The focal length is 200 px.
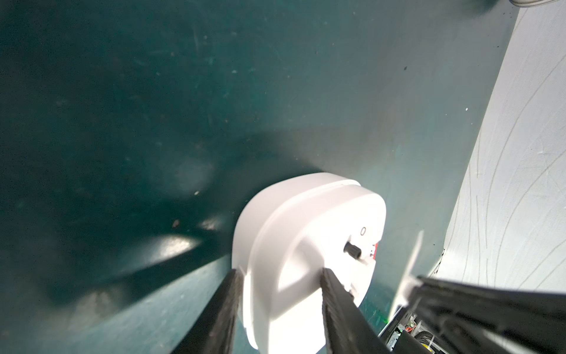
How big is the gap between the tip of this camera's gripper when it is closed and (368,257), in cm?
6.0

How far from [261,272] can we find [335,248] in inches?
1.48

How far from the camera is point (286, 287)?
8.0 centimetres

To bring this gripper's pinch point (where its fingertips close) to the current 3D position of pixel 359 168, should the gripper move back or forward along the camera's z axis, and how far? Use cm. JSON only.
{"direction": "forward", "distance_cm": 6.4}

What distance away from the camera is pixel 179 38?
0.065 metres

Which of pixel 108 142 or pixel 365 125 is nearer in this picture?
pixel 108 142

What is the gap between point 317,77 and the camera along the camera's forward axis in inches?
4.24

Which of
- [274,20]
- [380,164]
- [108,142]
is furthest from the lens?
[380,164]

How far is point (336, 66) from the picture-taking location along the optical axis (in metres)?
0.114

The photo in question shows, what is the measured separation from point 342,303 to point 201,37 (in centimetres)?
10.4

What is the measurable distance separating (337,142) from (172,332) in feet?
0.440

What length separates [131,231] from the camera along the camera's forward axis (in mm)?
73

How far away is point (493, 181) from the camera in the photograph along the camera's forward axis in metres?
0.452

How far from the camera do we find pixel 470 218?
0.489m

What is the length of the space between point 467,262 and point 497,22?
20.01 inches

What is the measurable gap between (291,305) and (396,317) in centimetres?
43.7

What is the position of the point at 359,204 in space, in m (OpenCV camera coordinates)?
(0.040, 0.015, 0.100)

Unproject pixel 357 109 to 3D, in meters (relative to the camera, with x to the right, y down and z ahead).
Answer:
(0.054, -0.040, 0.138)

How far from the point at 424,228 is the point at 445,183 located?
0.089 metres

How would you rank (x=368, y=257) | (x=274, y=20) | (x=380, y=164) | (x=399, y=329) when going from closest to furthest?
(x=274, y=20), (x=368, y=257), (x=380, y=164), (x=399, y=329)

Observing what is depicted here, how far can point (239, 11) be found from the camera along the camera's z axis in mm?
75

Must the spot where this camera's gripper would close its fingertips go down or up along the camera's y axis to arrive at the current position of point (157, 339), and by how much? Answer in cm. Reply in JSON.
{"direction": "down", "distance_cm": 2.3}

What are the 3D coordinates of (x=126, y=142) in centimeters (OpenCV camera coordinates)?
(-5.0, -0.9, 6.4)

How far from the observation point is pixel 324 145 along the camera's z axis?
0.126m

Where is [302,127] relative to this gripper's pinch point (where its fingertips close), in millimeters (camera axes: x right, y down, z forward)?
(12, -74, 15)

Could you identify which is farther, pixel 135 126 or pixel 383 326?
pixel 383 326
